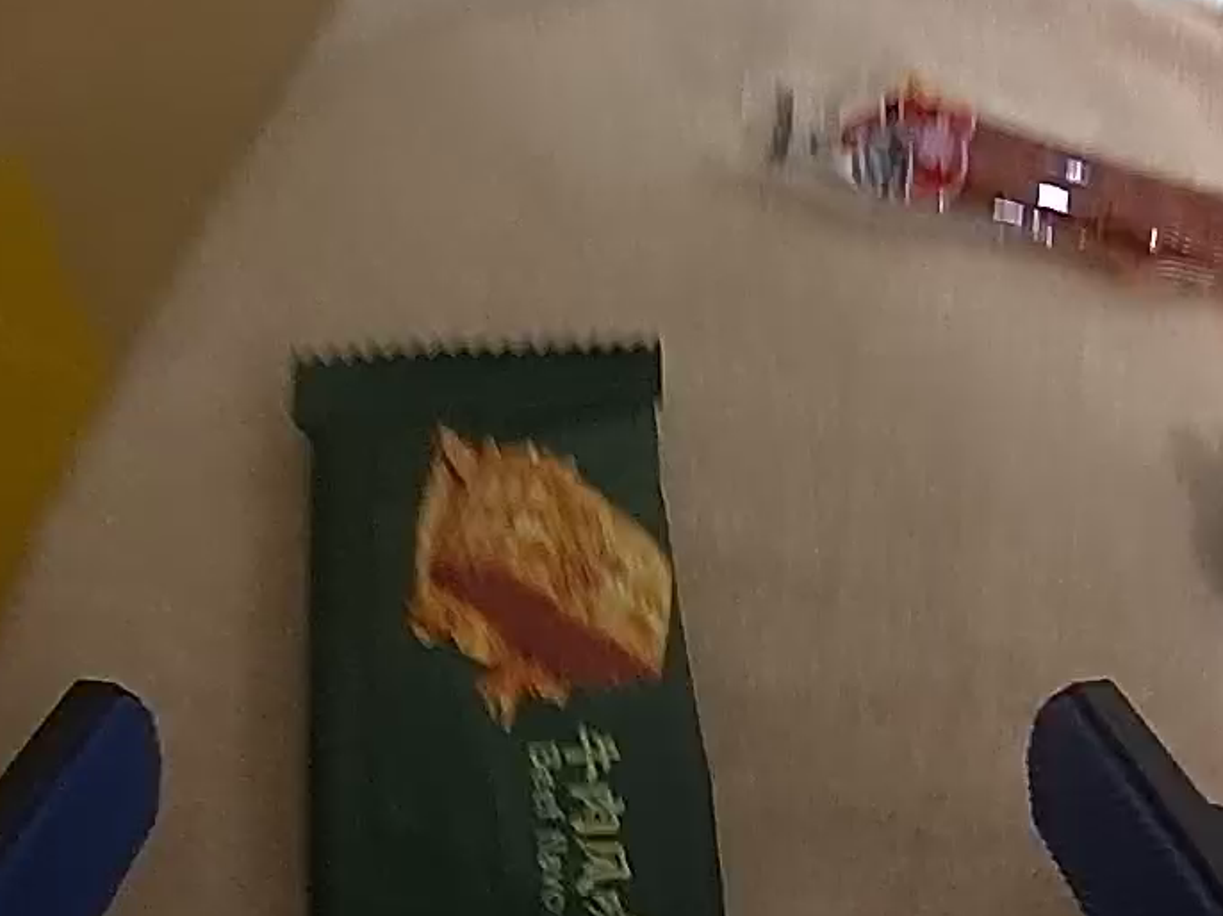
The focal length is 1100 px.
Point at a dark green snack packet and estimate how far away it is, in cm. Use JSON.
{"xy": [508, 733], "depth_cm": 11.5}
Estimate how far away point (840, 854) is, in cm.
11.9
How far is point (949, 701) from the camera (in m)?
0.13
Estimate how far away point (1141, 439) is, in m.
0.16
